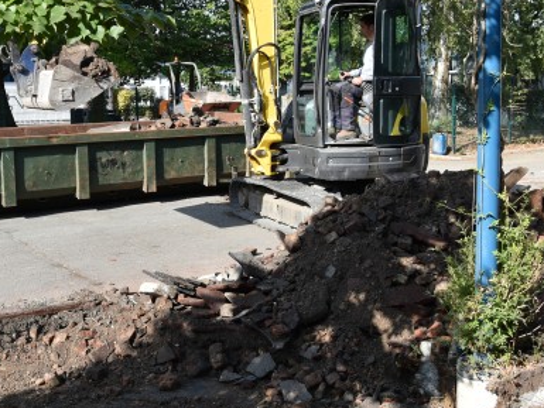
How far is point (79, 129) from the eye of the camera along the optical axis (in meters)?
12.6

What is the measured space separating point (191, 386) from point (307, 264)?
1.80m

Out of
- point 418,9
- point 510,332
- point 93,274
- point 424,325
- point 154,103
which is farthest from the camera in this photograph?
point 154,103

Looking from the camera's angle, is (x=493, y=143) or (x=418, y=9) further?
(x=418, y=9)

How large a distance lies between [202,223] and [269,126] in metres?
1.76

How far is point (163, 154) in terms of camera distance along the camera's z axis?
37.8 feet

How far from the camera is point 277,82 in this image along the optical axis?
11.1 metres

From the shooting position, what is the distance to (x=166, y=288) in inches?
267

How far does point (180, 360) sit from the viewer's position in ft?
18.9

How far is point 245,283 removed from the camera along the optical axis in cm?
690

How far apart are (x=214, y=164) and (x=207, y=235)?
8.01 ft

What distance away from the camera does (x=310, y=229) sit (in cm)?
772

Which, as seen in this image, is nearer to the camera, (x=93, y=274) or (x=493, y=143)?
(x=493, y=143)

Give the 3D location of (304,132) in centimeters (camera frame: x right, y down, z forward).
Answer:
(42, -93, 1034)

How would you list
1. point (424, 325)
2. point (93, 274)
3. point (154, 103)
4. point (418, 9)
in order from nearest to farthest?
point (424, 325), point (93, 274), point (418, 9), point (154, 103)

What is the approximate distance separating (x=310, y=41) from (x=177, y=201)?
124 inches

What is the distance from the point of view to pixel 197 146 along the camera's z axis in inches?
467

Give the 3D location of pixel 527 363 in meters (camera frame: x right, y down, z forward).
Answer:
(1.55, 0.97, 5.00)

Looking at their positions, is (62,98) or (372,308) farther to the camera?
(62,98)

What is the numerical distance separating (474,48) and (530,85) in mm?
23935

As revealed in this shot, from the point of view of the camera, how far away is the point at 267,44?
35.7ft

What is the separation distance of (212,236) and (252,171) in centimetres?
186

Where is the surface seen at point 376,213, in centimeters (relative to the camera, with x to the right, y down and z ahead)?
(98, 9, 755)
